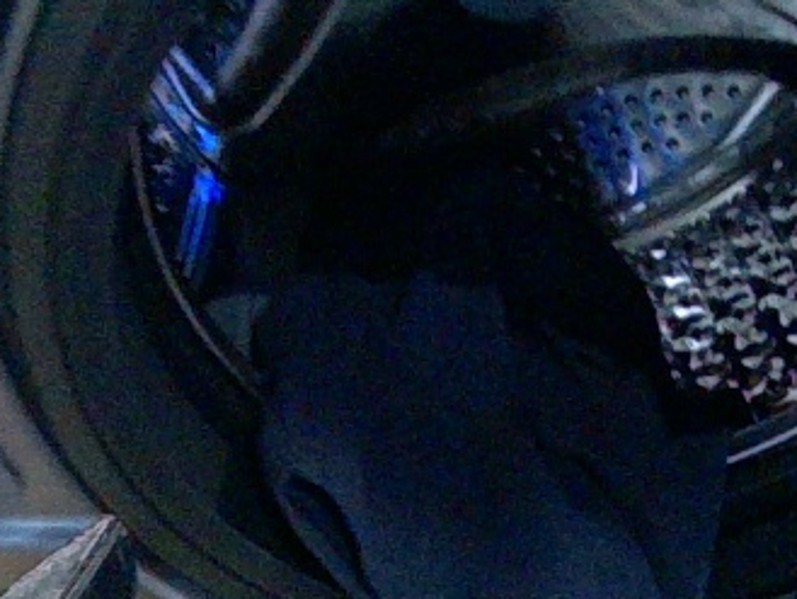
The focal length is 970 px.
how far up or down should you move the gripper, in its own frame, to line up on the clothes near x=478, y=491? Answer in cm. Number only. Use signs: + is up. -17.4
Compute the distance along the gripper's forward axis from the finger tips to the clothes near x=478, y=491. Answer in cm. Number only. 24.6
